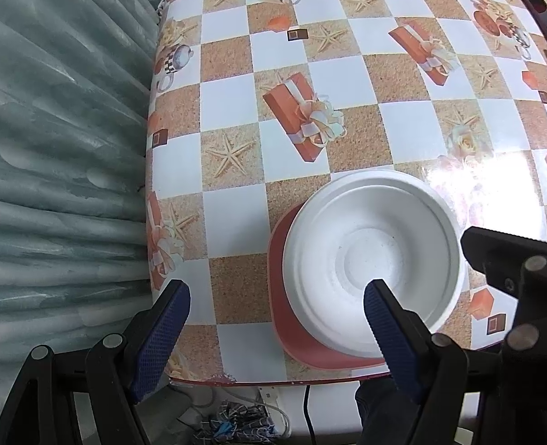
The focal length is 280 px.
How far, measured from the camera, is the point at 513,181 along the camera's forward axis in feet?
0.686

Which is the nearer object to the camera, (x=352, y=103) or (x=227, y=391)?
(x=352, y=103)

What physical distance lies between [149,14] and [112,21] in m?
0.343

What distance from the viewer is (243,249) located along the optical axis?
0.898 feet

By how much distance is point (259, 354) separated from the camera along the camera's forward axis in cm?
25.9

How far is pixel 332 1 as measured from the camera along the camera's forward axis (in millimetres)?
273

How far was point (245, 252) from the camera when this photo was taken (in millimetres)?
273

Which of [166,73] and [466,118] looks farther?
[166,73]

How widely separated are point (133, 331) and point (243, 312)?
0.646ft

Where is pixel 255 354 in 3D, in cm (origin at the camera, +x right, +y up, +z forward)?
(-1.8, -13.3, 26.0)

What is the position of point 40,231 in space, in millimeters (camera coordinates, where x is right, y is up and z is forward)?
(-515, -28, 461)

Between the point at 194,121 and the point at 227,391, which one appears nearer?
the point at 194,121

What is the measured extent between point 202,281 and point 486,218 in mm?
296

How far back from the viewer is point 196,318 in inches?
10.96

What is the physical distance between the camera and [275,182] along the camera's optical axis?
0.273 meters

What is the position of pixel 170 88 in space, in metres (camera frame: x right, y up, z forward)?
(-0.133, 0.170, 0.311)

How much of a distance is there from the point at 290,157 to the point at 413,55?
0.617 feet

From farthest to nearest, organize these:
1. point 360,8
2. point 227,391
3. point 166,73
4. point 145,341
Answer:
point 227,391
point 166,73
point 360,8
point 145,341

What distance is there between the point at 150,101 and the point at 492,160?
0.415m

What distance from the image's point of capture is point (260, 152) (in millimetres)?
279

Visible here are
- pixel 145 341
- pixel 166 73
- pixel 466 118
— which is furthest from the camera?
pixel 166 73

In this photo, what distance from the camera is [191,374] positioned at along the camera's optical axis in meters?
0.273

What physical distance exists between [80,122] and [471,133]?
82.1 cm
